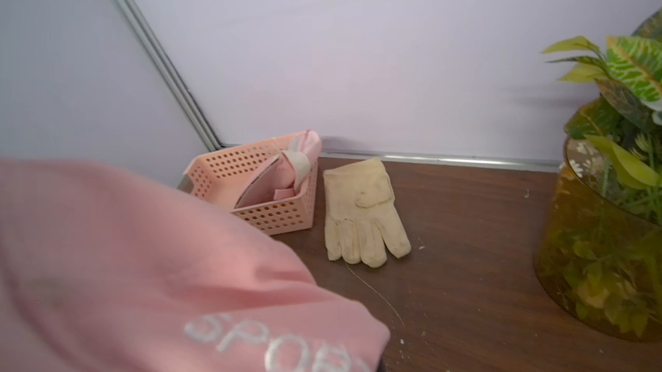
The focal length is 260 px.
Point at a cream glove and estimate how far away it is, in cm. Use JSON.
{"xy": [359, 213], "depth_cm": 48.1}
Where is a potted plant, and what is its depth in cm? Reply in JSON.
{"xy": [631, 216], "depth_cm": 21.1}
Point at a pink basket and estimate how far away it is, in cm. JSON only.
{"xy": [219, 187], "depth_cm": 65.7}
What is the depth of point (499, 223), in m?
0.411
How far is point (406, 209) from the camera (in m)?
0.476
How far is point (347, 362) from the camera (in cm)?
7.2
